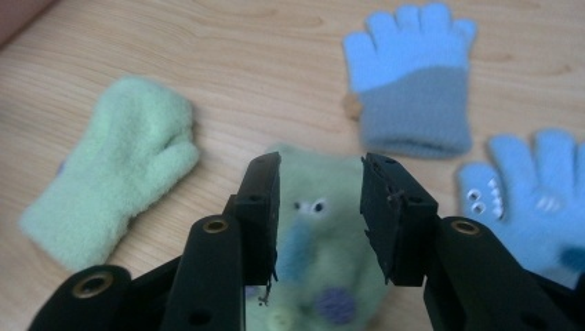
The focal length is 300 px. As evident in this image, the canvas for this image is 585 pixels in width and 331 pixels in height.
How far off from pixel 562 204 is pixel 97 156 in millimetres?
242

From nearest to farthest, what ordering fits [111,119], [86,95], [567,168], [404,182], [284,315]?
[404,182]
[284,315]
[567,168]
[111,119]
[86,95]

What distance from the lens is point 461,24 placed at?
0.207 m

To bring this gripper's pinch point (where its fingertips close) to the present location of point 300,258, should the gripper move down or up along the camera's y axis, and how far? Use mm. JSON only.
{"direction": "down", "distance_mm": 34}

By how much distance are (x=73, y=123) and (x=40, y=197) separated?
0.227ft

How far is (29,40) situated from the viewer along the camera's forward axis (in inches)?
10.59

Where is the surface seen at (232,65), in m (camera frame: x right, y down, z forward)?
(-0.045, -0.075, 0.225)

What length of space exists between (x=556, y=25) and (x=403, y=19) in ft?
0.341

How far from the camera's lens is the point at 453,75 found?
0.181m

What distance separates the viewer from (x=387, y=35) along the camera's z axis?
210mm

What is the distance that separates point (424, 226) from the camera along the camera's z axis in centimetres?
7.0

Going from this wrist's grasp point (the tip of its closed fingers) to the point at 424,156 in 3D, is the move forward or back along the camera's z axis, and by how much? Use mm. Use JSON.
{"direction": "forward", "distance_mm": 53}

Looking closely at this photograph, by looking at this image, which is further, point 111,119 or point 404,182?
point 111,119

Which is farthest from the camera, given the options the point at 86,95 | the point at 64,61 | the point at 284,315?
the point at 64,61

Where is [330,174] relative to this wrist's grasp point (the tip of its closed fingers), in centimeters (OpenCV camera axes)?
(1.0, -0.2, 3.8)

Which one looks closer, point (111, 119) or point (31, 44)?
point (111, 119)

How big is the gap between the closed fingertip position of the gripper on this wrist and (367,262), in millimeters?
41

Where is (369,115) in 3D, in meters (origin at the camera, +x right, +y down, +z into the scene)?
(0.045, -0.029, 0.174)

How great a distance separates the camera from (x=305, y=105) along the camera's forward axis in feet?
0.653

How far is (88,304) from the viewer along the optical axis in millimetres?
52

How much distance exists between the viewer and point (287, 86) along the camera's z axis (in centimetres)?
20.9

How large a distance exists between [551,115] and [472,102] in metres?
0.043

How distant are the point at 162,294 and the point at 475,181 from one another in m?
0.155

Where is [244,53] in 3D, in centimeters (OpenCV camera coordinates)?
(-3.6, -8.6, 23.0)

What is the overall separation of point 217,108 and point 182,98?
0.080 ft

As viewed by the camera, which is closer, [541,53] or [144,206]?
[144,206]

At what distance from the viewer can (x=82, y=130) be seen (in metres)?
0.211
